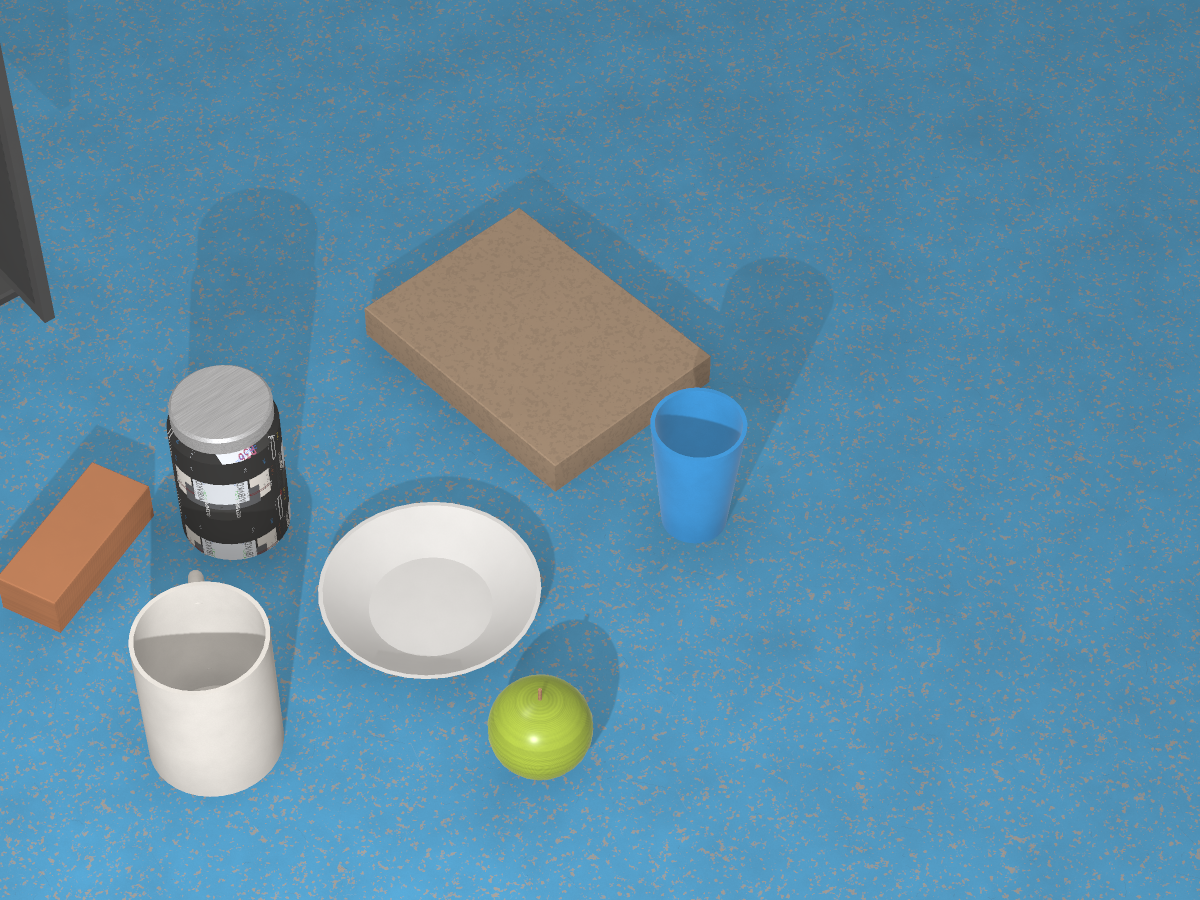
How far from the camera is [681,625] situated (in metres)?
1.956

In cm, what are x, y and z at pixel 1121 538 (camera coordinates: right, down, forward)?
(36.1, 6.1, 200.7)

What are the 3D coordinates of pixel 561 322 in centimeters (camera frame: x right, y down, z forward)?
(-2.8, -9.2, 209.5)

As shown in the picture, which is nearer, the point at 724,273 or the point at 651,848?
the point at 651,848

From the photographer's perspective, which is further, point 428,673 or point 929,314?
point 929,314

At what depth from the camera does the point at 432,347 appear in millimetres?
2078

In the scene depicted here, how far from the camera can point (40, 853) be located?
6.023 ft

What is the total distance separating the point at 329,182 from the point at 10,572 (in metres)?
0.448

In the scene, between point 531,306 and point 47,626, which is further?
point 531,306

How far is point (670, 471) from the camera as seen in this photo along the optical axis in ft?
6.367

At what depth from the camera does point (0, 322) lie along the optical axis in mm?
2131

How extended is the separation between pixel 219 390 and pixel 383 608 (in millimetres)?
185

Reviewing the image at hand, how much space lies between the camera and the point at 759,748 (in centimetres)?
189.2

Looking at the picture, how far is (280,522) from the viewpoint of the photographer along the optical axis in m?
1.982

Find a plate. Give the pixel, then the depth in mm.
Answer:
(429, 590), 1968 mm

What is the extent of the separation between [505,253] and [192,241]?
24.2cm

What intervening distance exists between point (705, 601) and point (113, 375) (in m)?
0.470

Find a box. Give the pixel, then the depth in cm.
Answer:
(75, 547), 195.2 cm

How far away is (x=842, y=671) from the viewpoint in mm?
1932
